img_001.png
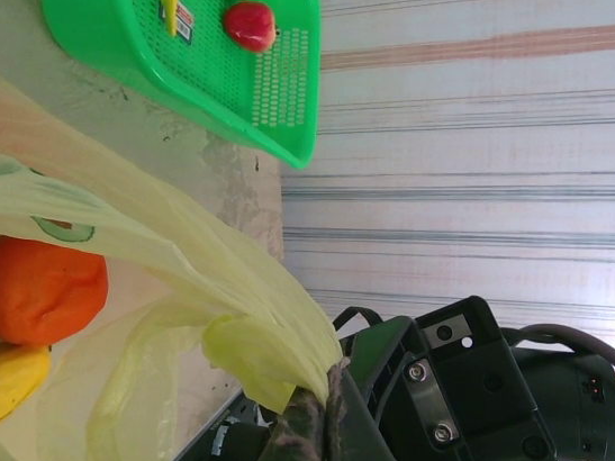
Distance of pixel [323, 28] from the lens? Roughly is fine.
Pixel [323, 28] sits about 739 millimetres away.

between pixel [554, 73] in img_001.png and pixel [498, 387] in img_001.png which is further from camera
Pixel [554, 73] in img_001.png lies farther out.

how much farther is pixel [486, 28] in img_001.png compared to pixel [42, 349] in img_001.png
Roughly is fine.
I'd say 394 millimetres.

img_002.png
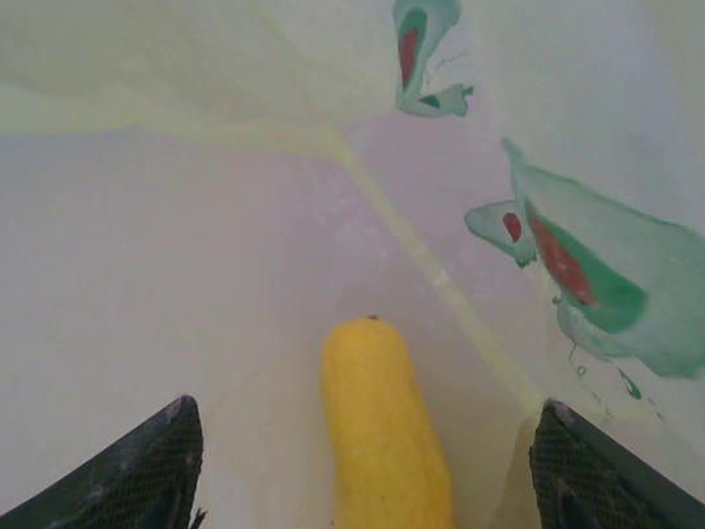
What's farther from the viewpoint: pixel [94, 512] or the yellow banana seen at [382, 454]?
The yellow banana seen at [382, 454], it's more distant.

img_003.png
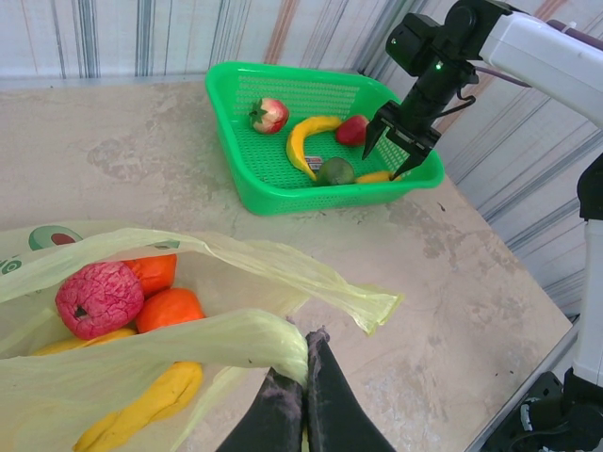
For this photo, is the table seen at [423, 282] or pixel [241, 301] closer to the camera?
pixel [241, 301]

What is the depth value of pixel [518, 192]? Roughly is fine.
That's 748 millimetres.

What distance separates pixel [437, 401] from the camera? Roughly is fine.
Looks like 483 millimetres.

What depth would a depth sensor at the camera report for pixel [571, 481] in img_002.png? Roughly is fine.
I'd estimate 79 millimetres.

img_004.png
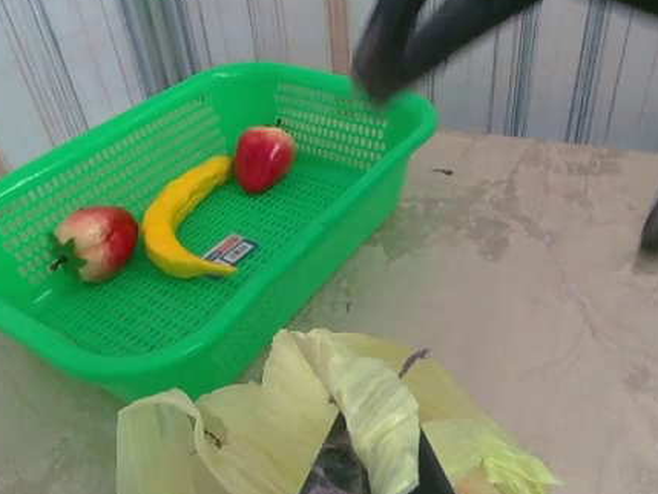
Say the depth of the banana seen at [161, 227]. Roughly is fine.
About 517 millimetres from the camera.

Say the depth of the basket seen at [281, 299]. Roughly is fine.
The basket seen at [281, 299] sits about 418 millimetres away.

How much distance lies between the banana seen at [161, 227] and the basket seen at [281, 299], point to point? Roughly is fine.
Just about 157 millimetres.

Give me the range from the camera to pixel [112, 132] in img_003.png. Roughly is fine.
I'd say 530 millimetres.

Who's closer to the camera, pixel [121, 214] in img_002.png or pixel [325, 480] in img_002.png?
Pixel [325, 480] in img_002.png is nearer.

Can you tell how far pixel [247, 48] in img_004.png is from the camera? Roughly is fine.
It's about 785 millimetres away.

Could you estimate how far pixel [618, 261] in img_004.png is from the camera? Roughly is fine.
Its depth is about 488 millimetres.

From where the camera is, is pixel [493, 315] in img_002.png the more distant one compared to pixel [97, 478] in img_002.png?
yes

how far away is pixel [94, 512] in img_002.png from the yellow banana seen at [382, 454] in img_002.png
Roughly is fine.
About 151 millimetres.

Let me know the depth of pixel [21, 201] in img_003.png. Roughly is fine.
Around 426 millimetres.

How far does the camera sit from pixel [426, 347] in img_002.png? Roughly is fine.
The depth is 305 millimetres.

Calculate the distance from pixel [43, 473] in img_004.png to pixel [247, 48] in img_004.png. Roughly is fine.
My estimate is 570 millimetres.

